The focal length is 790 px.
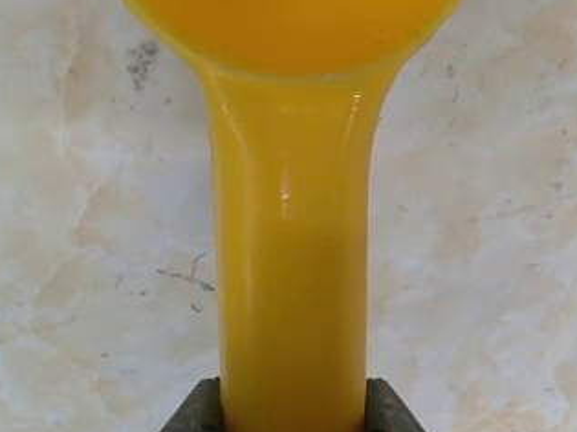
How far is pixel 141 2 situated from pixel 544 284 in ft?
0.613

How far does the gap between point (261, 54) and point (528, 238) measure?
0.156 meters

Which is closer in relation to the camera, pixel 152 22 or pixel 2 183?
pixel 152 22

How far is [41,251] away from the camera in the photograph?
19.6cm

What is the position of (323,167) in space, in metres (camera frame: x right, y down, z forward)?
(0.005, -0.006, 0.108)

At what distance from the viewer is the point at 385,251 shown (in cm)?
22.4

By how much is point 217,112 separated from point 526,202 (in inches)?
5.60

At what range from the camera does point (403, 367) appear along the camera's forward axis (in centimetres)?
25.9

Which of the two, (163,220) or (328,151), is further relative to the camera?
(163,220)

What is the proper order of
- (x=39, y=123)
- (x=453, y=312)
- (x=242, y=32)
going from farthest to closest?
(x=453, y=312)
(x=39, y=123)
(x=242, y=32)

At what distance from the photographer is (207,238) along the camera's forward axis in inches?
8.10

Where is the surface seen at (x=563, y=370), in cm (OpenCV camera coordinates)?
(10.1, 5.7, 28.4)

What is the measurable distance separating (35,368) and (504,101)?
5.70 inches

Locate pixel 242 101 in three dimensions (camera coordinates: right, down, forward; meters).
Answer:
(-0.006, -0.015, 0.105)

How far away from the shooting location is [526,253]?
24.0cm

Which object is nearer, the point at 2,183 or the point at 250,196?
the point at 250,196

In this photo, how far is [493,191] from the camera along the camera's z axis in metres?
0.220

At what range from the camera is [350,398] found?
0.388 feet

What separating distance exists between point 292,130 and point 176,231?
0.102 meters

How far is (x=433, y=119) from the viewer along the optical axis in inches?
7.87

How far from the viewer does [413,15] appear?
0.336ft

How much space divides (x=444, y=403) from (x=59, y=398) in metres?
0.133

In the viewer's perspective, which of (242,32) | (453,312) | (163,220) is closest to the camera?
(242,32)
